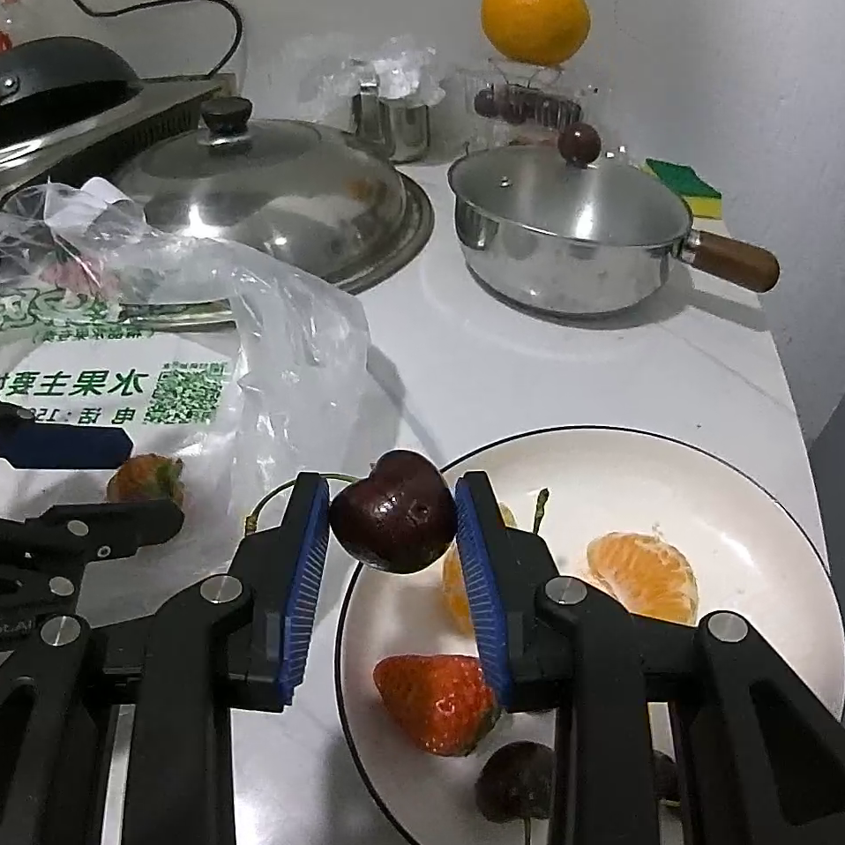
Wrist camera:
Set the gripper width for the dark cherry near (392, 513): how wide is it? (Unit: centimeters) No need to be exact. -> Just about 3 cm.
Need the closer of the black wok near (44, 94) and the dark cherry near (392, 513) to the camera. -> The dark cherry sits closer.
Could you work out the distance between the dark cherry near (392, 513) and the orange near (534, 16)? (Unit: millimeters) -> Just about 408 mm.
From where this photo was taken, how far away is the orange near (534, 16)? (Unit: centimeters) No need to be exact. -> 37 cm or so.
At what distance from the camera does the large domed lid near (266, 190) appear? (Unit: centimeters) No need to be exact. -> About 36 cm.
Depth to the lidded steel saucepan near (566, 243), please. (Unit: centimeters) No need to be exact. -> 28 cm, roughly.
